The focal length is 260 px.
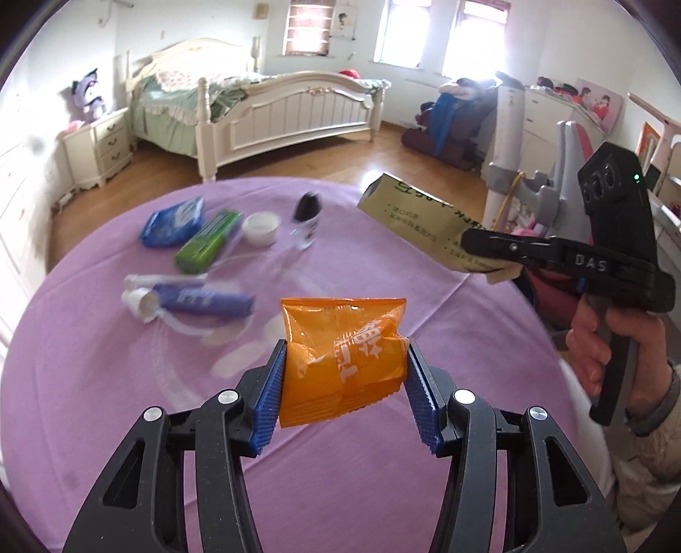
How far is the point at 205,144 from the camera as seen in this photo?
1.154 meters

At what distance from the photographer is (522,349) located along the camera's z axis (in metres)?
0.193

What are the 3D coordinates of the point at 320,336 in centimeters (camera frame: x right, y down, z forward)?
(-1.0, 2.2, 11.1)

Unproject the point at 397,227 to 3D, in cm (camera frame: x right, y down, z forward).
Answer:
(4.4, -4.6, 20.8)

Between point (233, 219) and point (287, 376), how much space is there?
19.8 cm

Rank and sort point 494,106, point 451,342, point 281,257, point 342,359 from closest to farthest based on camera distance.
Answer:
point 342,359 < point 451,342 < point 281,257 < point 494,106

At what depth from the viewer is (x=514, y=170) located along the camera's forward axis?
1.817 feet

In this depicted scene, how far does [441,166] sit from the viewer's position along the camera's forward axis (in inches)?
88.70

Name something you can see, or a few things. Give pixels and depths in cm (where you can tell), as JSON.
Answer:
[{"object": "round purple tablecloth", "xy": [107, 382]}, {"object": "crinkly orange plastic snack wrapper", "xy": [340, 358], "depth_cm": 10.3}]

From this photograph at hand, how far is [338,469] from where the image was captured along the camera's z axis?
12.7cm

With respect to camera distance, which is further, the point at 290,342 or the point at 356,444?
the point at 356,444

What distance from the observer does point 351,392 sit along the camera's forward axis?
0.101 meters

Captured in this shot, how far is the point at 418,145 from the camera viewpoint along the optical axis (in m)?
2.396

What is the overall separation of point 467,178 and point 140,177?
2891mm

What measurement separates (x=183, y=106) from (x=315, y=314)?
5.661 ft

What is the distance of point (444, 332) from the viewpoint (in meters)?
0.204

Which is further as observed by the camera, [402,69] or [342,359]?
[402,69]

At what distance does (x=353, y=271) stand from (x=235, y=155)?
1550 mm
